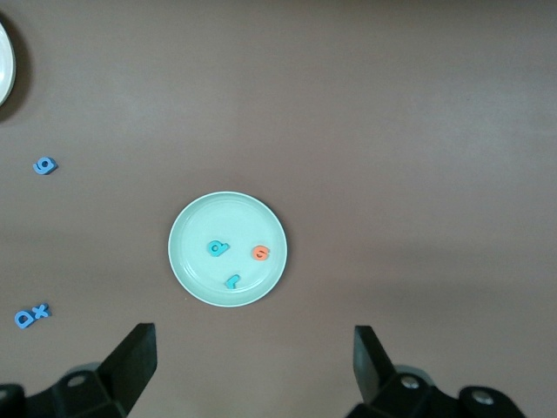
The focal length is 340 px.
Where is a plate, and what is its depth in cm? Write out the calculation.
Position in the image: (227, 239)
Edges: (168, 249), (286, 249)
Size in pixels = 286 - 168 = 118 px
Actual size ≈ 19.8 cm
Distance = focal length · actual size / size in pixels = 340 · 19.8 / 118 = 57.1 cm
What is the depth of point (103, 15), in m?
0.54
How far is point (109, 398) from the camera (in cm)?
10.6
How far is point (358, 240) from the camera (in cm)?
58.0
